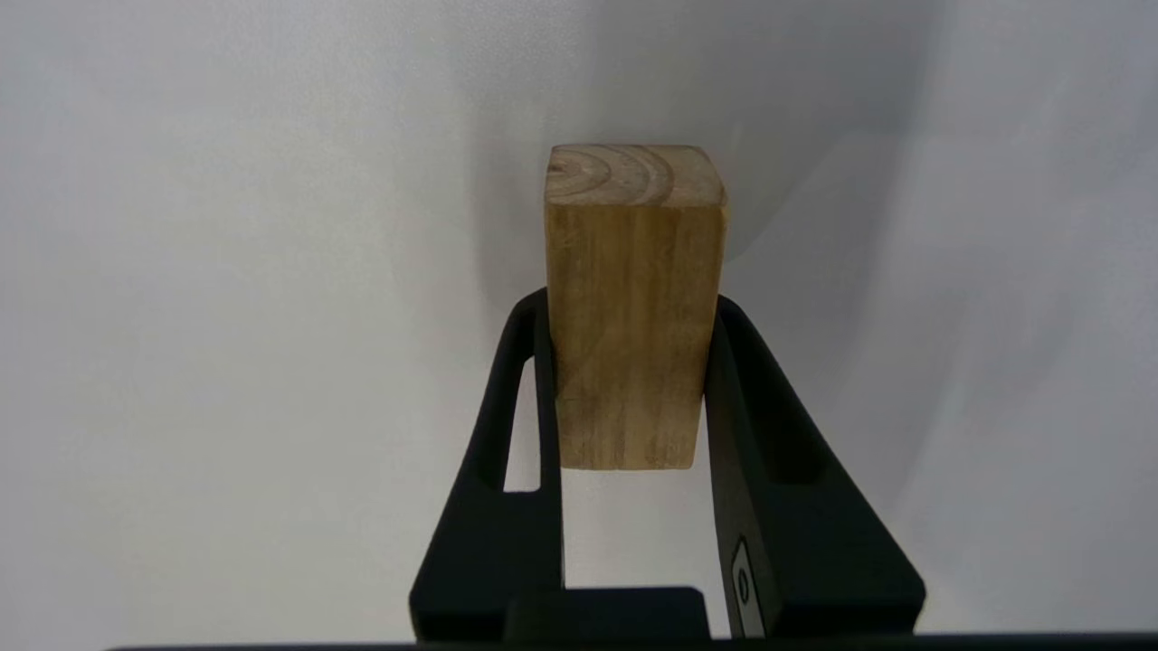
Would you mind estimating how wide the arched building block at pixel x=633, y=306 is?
2.9 cm

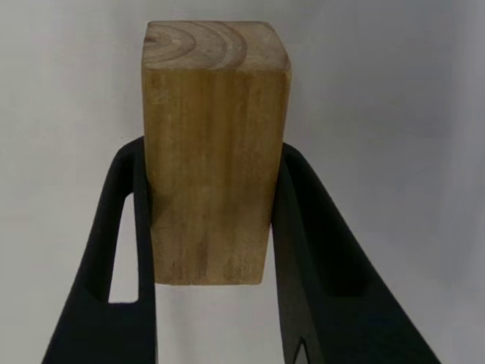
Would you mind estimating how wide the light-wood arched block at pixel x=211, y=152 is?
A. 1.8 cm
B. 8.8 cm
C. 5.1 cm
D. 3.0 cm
D

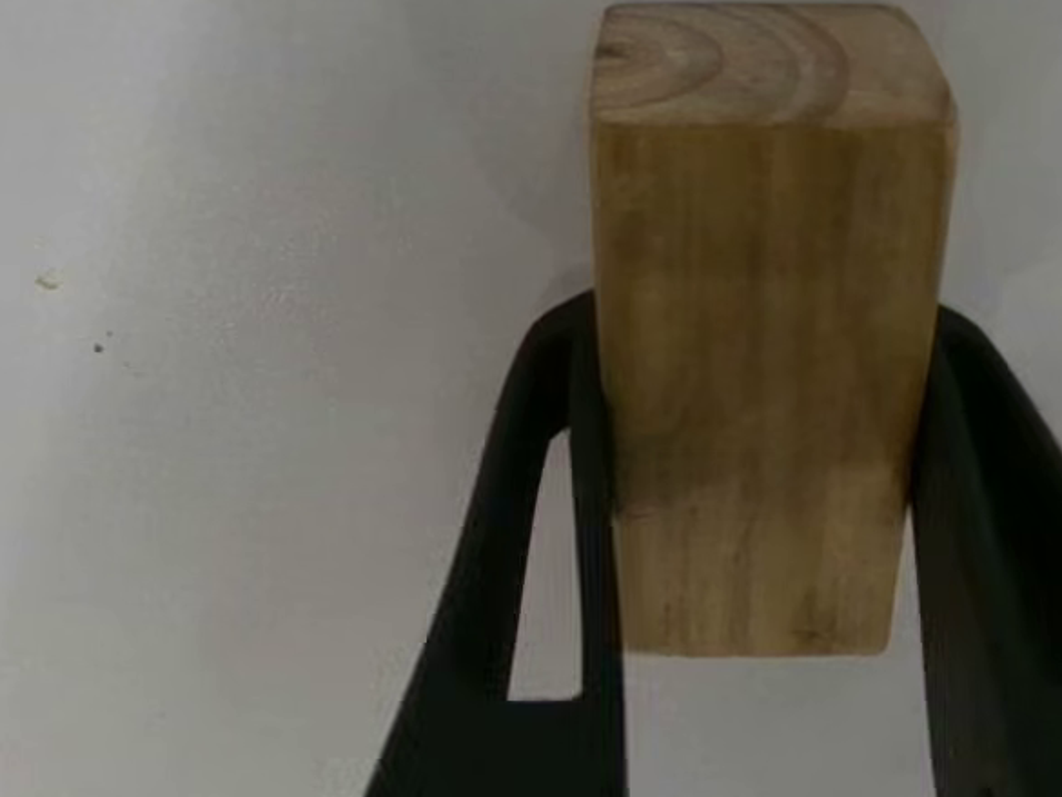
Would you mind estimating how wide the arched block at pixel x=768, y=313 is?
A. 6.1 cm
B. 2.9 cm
B

